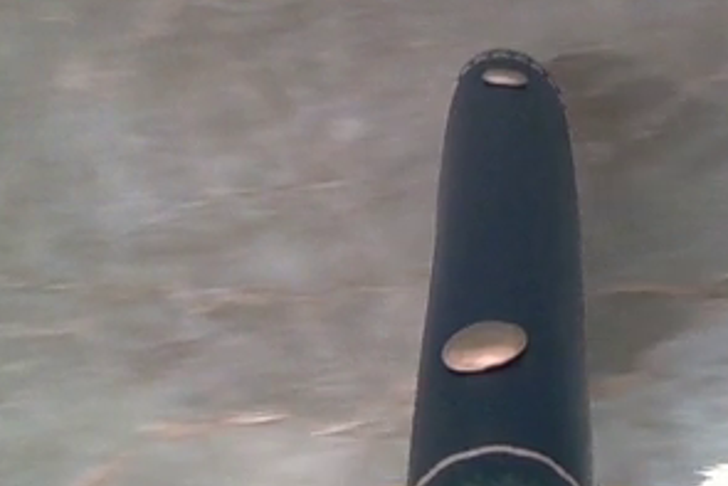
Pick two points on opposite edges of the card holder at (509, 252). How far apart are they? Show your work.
Physical span ≈ 1.4 cm
Edges: (415, 411), (588, 411)
Span in the image = 588 - 415 = 173 px
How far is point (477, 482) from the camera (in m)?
0.070
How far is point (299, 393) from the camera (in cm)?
21.0
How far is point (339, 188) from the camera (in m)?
0.199
